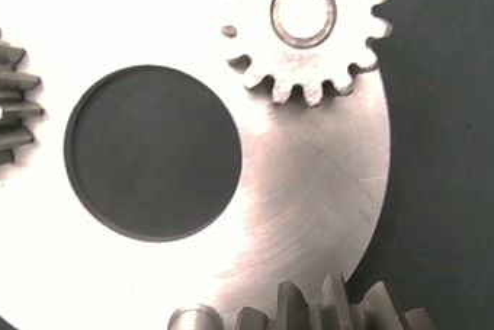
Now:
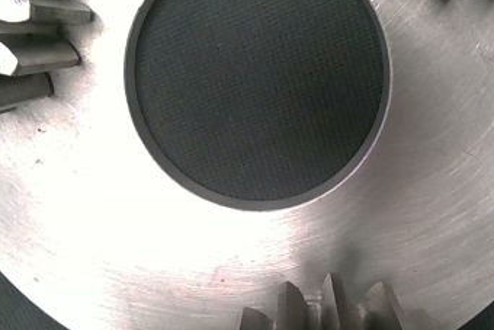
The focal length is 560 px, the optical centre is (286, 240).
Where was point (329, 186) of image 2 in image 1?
[207, 225]
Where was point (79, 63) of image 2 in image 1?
[32, 141]
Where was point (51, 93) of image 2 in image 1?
[12, 161]
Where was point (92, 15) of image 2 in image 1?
[41, 110]
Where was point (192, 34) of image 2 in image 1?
[111, 123]
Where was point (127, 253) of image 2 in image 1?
[61, 272]
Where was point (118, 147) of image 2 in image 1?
[57, 198]
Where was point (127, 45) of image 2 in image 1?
[66, 129]
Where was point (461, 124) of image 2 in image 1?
[291, 185]
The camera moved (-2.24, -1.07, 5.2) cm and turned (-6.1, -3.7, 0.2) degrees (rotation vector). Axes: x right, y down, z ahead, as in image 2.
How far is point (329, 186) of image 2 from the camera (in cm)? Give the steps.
In image 1: (207, 225)
Lens distortion: small
Without the rotation = (207, 225) rotated by (6.1, 3.7, -0.2) degrees = (243, 165)
Disparity in x = 243 − 329 = -86 px
Pixels from centre = 243 − 286 = -43 px
Depth = (focal length × move right − pixels from centre × move ahead) / disparity = (560 × (-2.24) − (-43) × 5.2) / (-86) = (-1254.4 − (-223.6)) / (-86) = -1030.8 / (-86) = 12.0 cm
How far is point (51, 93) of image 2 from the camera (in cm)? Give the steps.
In image 1: (12, 161)
Lens distortion: small
Without the rotation = (12, 161) rotated by (6.1, 3.7, -0.2) degrees = (50, 103)
Disparity in y = 103 − 93 = 10 px
Pixels from centre = 103 − 240 = -137 px
Depth = (focal length × move down − pixels from centre × move ahead) / disparity = (560 × (-1.07) − (-137) × 5.2) / 10 = (-599.2 − (-712.4)) / 10 = 113.2 / 10 = 11.3 cm
